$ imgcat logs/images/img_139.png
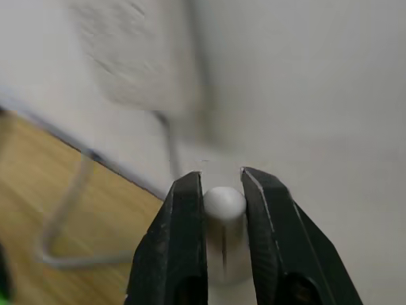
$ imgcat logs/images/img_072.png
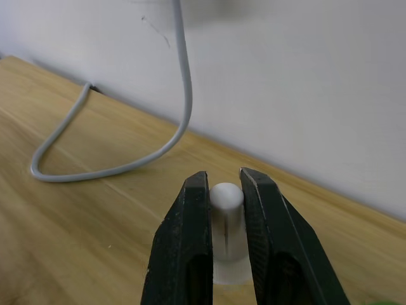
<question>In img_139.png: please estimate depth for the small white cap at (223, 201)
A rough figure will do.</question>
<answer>about 89 mm</answer>
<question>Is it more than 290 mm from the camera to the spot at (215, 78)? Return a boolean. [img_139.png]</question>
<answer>false</answer>
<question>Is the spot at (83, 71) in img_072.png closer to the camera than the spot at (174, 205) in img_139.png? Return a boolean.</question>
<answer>false</answer>
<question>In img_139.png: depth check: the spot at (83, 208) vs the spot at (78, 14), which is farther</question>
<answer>the spot at (83, 208)</answer>
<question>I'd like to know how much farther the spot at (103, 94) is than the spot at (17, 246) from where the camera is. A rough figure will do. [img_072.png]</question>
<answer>about 182 mm</answer>
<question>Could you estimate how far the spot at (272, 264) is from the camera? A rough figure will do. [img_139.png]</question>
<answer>about 66 mm</answer>
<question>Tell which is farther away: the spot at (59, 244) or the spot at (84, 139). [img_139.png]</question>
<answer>the spot at (84, 139)</answer>
